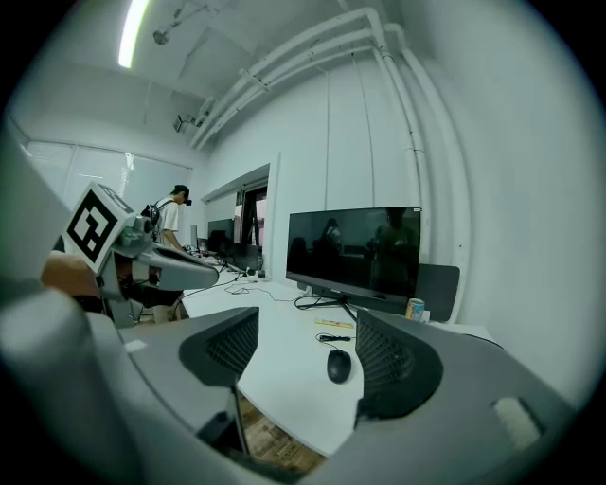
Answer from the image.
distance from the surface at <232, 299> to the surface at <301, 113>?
Around 152.3 cm.
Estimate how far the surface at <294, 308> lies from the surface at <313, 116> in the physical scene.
It comes to 136.6 cm.
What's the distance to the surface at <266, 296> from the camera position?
Depth: 74.5 cm.
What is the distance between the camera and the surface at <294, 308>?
Around 63.3 cm.
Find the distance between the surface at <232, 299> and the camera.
It's about 65.1 cm away.
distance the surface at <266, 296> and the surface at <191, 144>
Around 323.6 cm, point to point.
